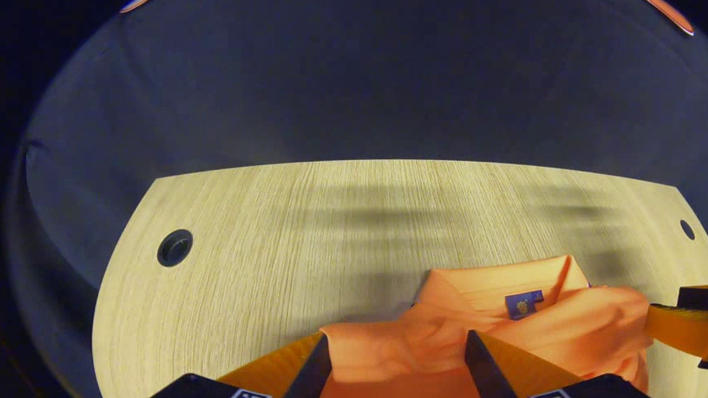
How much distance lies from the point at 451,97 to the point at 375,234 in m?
0.18

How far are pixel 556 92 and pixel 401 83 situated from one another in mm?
182

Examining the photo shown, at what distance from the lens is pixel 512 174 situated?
300 millimetres

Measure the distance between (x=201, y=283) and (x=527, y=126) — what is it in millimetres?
418

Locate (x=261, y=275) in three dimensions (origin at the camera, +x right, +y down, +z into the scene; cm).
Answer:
(-8.9, 7.6, 22.3)

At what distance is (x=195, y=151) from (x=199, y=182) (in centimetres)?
5.4

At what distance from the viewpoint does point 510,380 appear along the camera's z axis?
0.07m

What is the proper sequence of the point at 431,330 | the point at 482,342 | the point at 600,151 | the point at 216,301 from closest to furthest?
1. the point at 482,342
2. the point at 431,330
3. the point at 216,301
4. the point at 600,151

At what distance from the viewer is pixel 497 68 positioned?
8.08 inches

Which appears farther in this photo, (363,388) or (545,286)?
(545,286)

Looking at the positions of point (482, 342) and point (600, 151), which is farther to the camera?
point (600, 151)

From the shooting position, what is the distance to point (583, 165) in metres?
0.30

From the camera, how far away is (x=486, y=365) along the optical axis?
88 millimetres

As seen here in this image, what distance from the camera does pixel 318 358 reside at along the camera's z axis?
0.11 metres

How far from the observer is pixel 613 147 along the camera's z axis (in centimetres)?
25.2

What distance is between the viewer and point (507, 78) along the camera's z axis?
21.3cm

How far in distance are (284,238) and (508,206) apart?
0.810 feet

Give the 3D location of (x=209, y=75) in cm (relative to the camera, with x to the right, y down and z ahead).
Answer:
(-16.5, -15.8, 22.7)

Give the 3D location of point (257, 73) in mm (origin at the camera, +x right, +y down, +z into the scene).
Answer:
(-105, -151, 233)

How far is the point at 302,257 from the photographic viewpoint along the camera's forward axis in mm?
234

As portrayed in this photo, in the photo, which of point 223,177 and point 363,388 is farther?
point 223,177

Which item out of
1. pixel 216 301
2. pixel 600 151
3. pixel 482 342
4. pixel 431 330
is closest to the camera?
pixel 482 342

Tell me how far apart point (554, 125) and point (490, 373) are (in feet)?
1.07
